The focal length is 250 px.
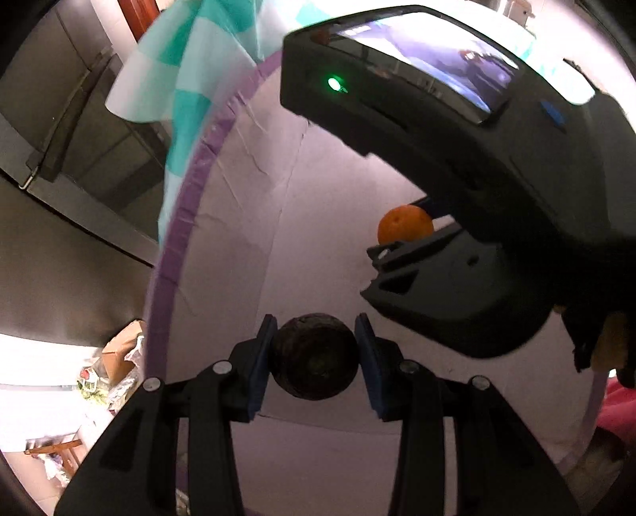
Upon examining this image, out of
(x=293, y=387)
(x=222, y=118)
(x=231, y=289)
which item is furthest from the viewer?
(x=231, y=289)

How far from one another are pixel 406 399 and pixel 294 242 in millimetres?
167

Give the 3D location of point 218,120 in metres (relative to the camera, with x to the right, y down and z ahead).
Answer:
(-0.056, -0.081, 0.115)

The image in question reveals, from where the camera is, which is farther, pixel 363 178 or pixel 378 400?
pixel 363 178

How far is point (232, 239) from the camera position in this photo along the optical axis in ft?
0.477

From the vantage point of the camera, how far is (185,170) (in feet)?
0.340

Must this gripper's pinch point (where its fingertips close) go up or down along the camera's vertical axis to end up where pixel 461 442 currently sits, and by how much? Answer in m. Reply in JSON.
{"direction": "down", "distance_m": 0.019}

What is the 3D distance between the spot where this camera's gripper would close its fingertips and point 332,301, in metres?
0.067

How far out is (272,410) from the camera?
170 mm

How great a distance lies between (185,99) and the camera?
120mm

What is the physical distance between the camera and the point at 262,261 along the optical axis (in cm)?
19.7

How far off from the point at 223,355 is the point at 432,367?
0.532 feet

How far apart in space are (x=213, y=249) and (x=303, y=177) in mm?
136

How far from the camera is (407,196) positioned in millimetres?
221

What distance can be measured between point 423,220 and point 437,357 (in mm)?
115

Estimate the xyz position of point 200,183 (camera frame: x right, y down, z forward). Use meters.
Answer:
(-0.058, -0.040, 0.109)

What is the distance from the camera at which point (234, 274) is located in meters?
0.154

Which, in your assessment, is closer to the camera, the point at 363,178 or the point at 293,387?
the point at 293,387

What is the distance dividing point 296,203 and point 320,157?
0.060 metres

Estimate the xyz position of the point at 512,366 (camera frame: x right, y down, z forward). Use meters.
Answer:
(0.197, 0.104, 0.169)

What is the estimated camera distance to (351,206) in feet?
0.720

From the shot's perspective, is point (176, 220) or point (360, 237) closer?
point (176, 220)

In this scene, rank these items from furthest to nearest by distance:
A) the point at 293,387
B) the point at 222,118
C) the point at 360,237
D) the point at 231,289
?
the point at 360,237
the point at 231,289
the point at 222,118
the point at 293,387

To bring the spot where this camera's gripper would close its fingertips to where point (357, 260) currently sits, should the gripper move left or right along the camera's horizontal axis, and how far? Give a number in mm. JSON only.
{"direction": "right", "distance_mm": 35}

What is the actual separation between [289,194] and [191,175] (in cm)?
12.7

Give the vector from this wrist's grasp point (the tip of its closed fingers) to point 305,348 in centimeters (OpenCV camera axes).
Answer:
(-0.4, -0.1, -4.0)

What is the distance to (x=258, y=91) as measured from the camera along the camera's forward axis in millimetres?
133
